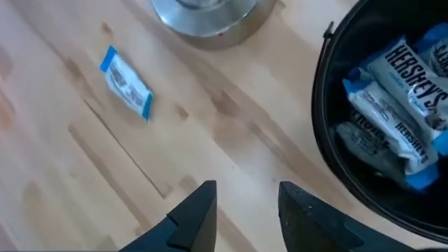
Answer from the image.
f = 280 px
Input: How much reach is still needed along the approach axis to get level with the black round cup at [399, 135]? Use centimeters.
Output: 7.7 cm
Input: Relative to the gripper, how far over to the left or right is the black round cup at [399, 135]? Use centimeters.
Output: 10.3 cm to the right
